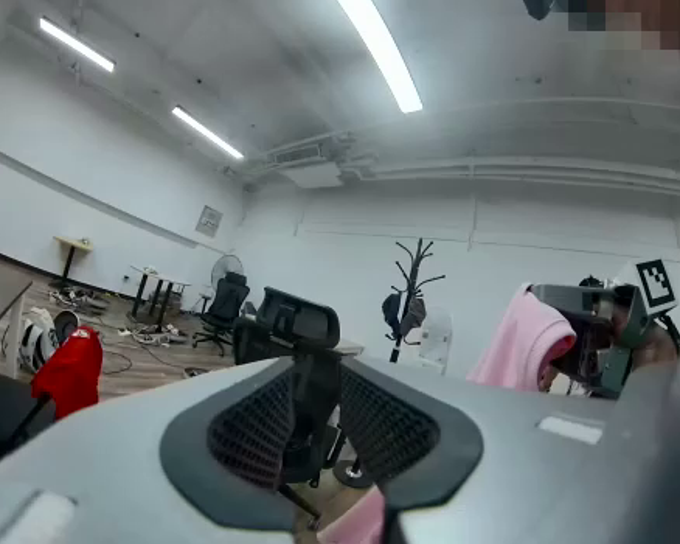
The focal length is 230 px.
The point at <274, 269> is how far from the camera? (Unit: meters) 4.07 m
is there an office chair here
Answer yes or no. yes
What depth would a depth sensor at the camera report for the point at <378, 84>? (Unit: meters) 2.24 m
